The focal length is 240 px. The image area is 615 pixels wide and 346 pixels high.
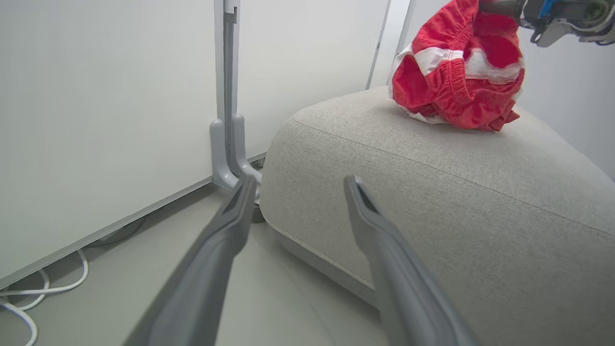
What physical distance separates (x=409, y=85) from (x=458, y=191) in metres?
0.178

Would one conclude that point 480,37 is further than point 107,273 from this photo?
No

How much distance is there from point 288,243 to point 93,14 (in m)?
0.499

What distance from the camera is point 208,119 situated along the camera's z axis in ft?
1.910

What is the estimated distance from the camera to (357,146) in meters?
0.344

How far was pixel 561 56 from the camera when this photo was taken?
0.928 m

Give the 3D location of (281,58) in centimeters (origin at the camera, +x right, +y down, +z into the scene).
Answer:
(-8.1, -33.5, 72.5)

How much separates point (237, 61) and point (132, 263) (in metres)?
0.519

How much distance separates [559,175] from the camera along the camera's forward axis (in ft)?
0.916

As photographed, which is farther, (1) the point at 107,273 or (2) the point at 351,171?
(1) the point at 107,273

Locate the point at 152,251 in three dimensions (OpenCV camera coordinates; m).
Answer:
(-0.346, 0.190, 0.511)

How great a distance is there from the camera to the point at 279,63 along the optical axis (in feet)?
2.385

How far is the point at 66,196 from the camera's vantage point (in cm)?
37.7

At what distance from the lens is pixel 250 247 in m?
0.559

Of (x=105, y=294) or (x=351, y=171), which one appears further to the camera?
(x=105, y=294)

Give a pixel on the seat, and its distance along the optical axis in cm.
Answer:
[432,183], 29.3 cm

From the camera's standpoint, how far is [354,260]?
37.8 centimetres

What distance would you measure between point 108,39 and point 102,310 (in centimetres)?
46.0
